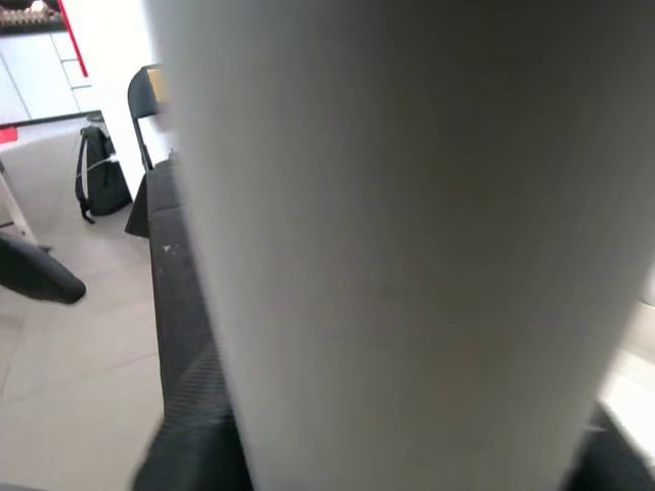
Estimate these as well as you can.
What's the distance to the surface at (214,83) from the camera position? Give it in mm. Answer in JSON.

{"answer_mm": 45}

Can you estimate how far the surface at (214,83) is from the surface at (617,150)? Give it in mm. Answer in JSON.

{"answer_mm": 42}

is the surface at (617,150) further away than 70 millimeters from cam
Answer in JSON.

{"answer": false}

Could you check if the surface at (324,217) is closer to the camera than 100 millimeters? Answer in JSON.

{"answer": true}

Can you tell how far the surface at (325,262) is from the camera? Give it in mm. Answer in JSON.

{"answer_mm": 48}

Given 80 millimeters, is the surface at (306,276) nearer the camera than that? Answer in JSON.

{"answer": true}

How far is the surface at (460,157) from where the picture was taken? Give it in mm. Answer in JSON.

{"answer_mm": 42}

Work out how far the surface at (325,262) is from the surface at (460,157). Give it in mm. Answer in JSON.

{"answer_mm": 18}

